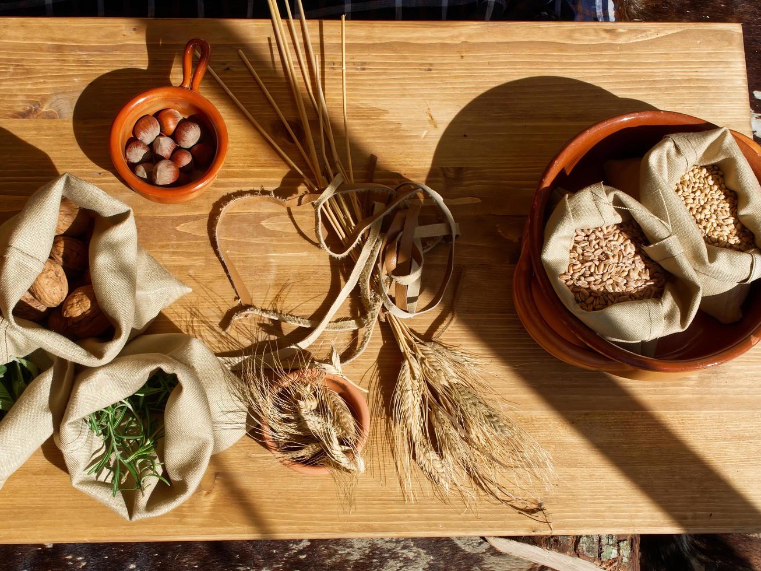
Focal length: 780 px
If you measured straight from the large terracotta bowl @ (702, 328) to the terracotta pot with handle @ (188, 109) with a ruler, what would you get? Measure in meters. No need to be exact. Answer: Approximately 0.43m
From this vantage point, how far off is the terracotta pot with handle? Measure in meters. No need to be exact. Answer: Approximately 0.62m
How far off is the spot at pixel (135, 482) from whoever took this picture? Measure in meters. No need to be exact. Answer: Approximately 0.61m
